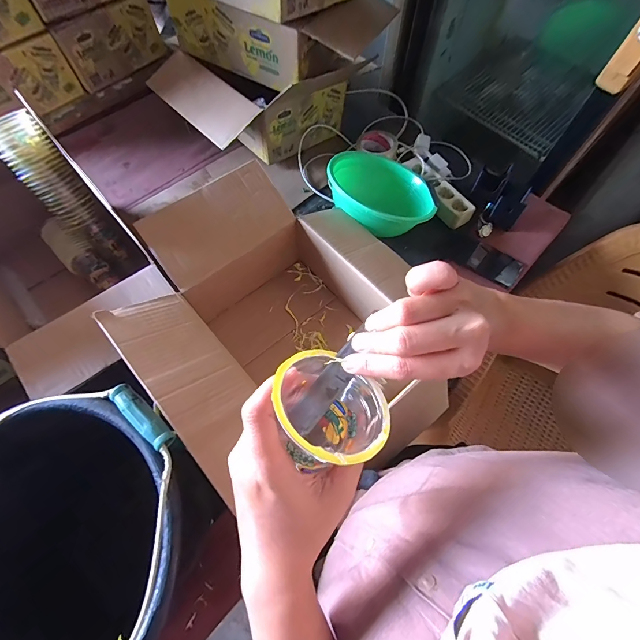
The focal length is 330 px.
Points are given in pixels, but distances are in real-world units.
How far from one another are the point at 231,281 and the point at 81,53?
718 mm

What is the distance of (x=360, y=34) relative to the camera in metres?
0.729

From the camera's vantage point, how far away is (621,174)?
3.421ft

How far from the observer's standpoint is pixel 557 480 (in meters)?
0.214

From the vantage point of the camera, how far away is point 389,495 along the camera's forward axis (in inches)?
12.54

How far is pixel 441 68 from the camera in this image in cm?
90.9

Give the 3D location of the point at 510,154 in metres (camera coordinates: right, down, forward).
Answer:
(0.541, -0.469, 0.946)

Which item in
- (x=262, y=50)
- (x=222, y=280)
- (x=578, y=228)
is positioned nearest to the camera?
(x=222, y=280)

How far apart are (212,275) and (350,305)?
0.828 feet

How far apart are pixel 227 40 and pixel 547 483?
0.930m

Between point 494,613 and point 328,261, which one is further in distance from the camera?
point 328,261

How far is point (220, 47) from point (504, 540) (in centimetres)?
96.9

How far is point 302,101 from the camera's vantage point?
0.735 metres

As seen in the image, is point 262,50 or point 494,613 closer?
point 494,613

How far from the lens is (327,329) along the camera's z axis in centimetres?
63.1

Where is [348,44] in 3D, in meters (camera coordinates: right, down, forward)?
(0.062, -0.609, 0.738)

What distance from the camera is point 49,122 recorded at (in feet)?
2.711

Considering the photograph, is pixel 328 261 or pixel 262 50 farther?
pixel 262 50

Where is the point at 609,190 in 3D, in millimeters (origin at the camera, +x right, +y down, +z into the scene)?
(937, -421, 1082)

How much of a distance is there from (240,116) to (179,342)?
0.518 meters

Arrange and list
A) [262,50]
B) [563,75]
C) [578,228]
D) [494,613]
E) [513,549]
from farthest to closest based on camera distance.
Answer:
[578,228]
[563,75]
[262,50]
[513,549]
[494,613]

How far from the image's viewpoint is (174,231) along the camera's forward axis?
1.696ft

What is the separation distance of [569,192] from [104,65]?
1.417 meters
